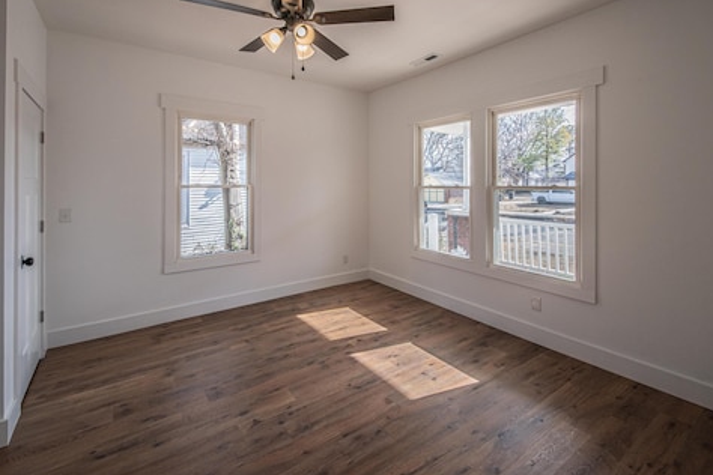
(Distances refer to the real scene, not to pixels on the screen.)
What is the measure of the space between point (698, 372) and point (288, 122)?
427cm

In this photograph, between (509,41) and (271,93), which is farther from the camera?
(271,93)

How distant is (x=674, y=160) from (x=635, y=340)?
129 cm

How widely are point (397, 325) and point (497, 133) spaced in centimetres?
217

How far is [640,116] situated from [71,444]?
412cm

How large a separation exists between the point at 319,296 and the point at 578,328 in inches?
108

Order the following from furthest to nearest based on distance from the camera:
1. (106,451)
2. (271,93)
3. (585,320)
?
(271,93)
(585,320)
(106,451)

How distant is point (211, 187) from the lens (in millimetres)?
3912

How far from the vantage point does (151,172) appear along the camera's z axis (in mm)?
3458

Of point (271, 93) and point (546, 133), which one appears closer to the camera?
point (546, 133)

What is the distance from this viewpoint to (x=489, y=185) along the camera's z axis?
3556 mm

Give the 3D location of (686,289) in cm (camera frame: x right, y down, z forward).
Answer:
(217, 32, 243)

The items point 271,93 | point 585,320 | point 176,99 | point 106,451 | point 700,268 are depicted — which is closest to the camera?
point 106,451

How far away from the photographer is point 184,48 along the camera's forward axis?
3307 mm

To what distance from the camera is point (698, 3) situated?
2.19m

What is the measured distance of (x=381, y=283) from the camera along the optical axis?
5.12 meters

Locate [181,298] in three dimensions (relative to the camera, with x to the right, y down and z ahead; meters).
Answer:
(-1.85, 0.62, 3.78)

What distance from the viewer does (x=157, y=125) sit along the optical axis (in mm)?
3428

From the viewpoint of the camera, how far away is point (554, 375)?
2782 mm

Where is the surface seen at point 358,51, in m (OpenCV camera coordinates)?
(0.02, -1.89, 3.45)

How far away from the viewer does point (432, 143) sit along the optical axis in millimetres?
4332

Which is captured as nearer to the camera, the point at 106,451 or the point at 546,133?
the point at 106,451

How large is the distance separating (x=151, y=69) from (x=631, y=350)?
187 inches
